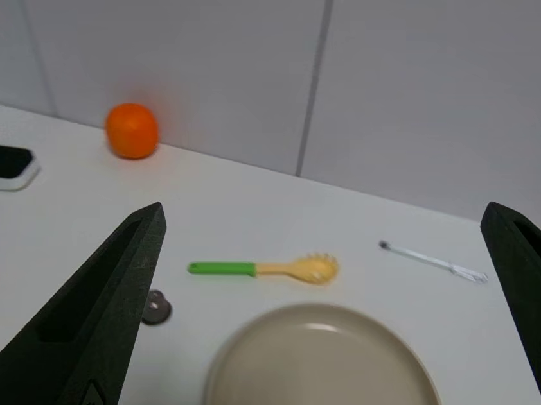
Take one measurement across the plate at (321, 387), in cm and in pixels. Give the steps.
True span ≈ 21.0 cm
Opposite edges: (208, 377), (430, 381)
Span in the image = √((430 − 208)² + (381 − 377)²) = 222 px
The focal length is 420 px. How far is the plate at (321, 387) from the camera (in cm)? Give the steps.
Distance = focal length × true span / span in the image = 420 × 21.0 / 222 = 39.7 cm
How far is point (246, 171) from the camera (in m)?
0.638
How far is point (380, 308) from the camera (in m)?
0.488
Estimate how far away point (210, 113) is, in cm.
59.8
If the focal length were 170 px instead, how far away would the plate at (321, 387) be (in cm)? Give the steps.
Distance = focal length × true span / span in the image = 170 × 21.0 / 222 = 16.1 cm
